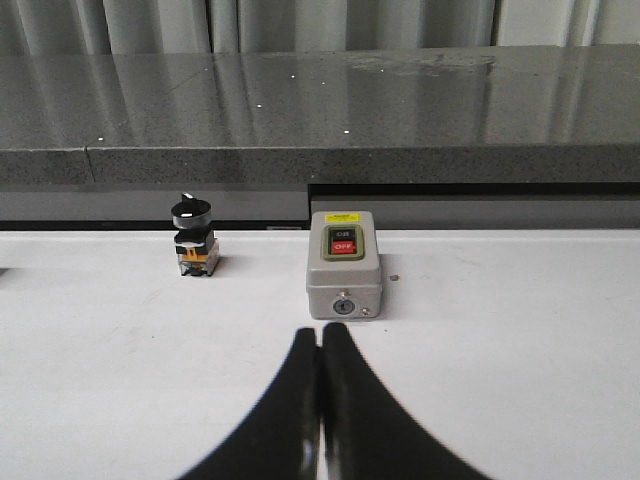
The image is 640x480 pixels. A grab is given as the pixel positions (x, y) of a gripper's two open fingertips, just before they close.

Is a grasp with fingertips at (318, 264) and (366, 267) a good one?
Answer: No

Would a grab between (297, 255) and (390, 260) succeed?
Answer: Yes

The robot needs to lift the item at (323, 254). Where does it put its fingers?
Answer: [[297, 267], [388, 267]]

